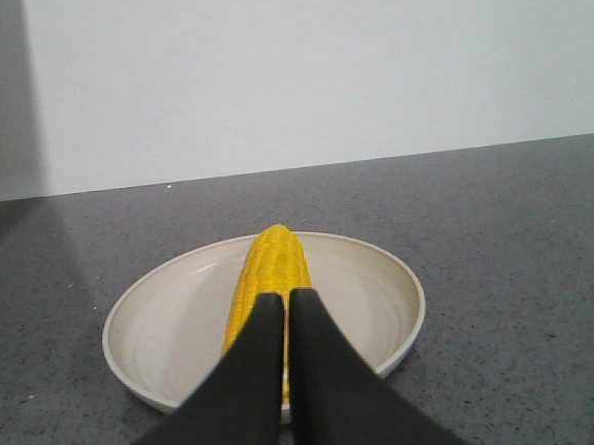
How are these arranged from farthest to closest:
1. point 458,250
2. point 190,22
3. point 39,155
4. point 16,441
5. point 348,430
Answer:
point 39,155 > point 190,22 > point 458,250 > point 16,441 > point 348,430

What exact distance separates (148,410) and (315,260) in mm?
164

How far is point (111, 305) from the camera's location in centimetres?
37.3

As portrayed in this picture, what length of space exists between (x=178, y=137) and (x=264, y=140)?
0.374ft

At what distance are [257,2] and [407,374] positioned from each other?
1.602 ft

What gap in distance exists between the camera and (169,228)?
1.632 ft

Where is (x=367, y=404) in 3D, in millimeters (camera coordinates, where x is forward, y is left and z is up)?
(68, -9, -24)

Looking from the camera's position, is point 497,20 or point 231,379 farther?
point 497,20

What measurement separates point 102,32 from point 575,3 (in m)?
0.581

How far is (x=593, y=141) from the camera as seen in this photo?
0.630 metres

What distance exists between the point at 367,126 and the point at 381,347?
434 mm

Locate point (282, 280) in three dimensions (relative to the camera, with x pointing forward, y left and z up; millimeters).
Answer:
(302, 9, -34)

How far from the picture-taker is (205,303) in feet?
1.143

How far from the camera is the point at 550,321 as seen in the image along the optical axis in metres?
0.308

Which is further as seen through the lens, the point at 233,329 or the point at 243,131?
the point at 243,131

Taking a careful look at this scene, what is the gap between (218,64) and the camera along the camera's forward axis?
62.9cm

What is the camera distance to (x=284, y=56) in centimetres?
63.1

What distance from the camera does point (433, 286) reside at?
356 mm

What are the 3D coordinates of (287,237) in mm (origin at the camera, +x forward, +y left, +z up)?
(359, 7, -11)

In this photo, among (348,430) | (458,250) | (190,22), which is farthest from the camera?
(190,22)

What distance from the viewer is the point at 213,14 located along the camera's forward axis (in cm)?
60.6

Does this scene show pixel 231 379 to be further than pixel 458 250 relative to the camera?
No

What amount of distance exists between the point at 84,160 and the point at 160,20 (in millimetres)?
209
